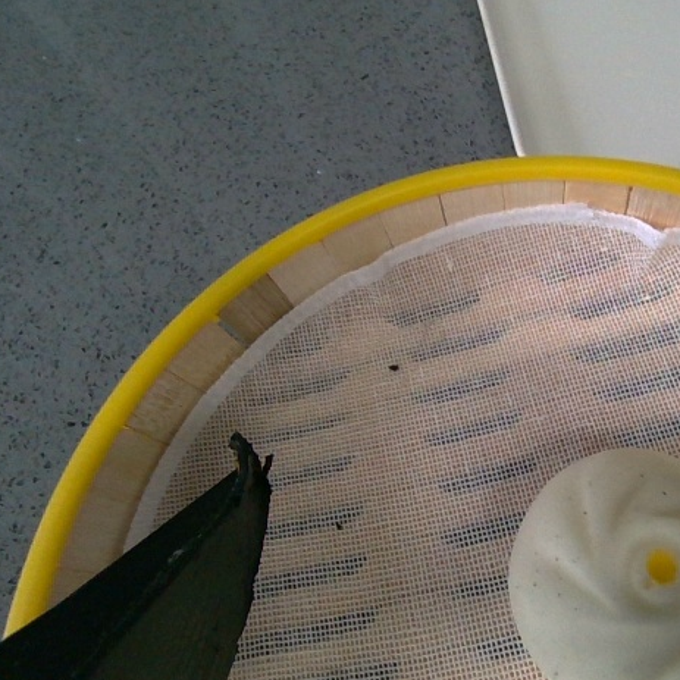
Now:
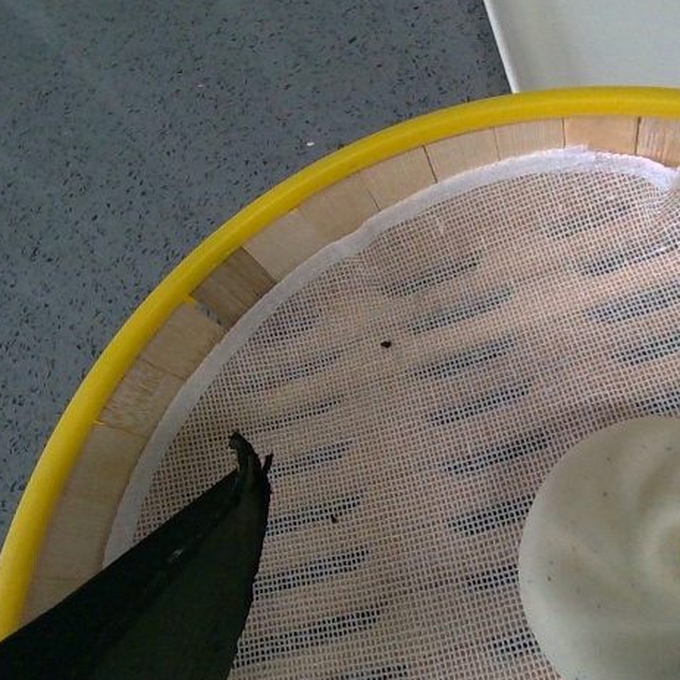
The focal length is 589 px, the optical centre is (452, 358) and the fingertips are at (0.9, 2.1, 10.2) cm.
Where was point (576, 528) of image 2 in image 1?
[559, 541]
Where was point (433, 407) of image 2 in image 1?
[435, 428]
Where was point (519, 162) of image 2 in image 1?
[524, 213]
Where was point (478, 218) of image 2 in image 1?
[483, 258]
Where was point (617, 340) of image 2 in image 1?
[604, 377]
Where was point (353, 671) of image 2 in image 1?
[351, 667]
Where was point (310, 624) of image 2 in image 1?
[313, 622]
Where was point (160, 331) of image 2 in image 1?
[187, 346]
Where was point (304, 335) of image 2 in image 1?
[317, 354]
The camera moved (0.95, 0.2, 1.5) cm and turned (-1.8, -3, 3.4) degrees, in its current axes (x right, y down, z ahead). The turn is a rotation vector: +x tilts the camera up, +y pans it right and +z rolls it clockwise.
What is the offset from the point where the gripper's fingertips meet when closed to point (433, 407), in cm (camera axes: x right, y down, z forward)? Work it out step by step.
Match in image 1: (435, 428)
Lens distortion: small
Corrected for the turn = (435, 428) rotated by (1.8, 3, -3.4) degrees = (469, 409)
Parallax in x = 469 - 433 = 36 px
Pixels from centre = 469 - 452 = 17 px
Depth = (focal length * move right - pixels from centre * move ahead) / parallax = (589 * 0.95 - 17 * 1.5) / 36 = (559.55 - 25.5) / 36 = 534.05 / 36 = 14.8 cm
Right of the camera = (x - centre x) * depth / focal length = (433 - 452) * 14.8 / 589 = -0.5 cm
Down from the camera = (y - centre y) * depth / focal length = (407 - 358) * 14.8 / 589 = 1.2 cm
Offset = (right, down, depth) - fingertips = (-0.5, 1.2, 14.8) - (0.9, 2.1, 10.2) = (-1.4, -0.9, 4.6) cm
If I closed now, would that point be between the fingertips? no
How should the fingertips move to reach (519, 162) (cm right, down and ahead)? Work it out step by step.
Match in image 1: (524, 213)
Lens distortion: small
Corrected for the turn = (524, 213) rotated by (1.8, 3, -3.4) degrees = (547, 187)
Parallax in x = 547 - 519 = 28 px
Pixels from centre = 547 - 452 = 95 px
Depth = (focal length * move right - pixels from centre * move ahead) / parallax = (589 * 0.95 - 95 * 1.5) / 28 = (559.55 - 142.5) / 28 = 417.05 / 28 = 14.9 cm
Right of the camera = (x - centre x) * depth / focal length = (519 - 452) * 14.9 / 589 = 1.7 cm
Down from the camera = (y - centre y) * depth / focal length = (162 - 358) * 14.9 / 589 = -5.0 cm
Offset = (right, down, depth) - fingertips = (1.7, -5.0, 14.9) - (0.9, 2.1, 10.2) = (0.8, -7.1, 4.7) cm
If I closed now, would that point be between the fingertips? no
